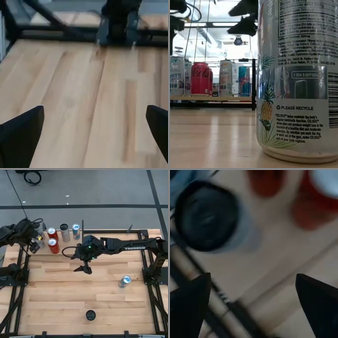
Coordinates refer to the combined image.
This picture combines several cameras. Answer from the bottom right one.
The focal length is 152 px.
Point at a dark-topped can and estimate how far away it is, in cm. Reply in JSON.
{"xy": [206, 216], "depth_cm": 11.0}
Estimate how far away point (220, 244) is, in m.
0.11
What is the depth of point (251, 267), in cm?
26.0
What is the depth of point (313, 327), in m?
0.09
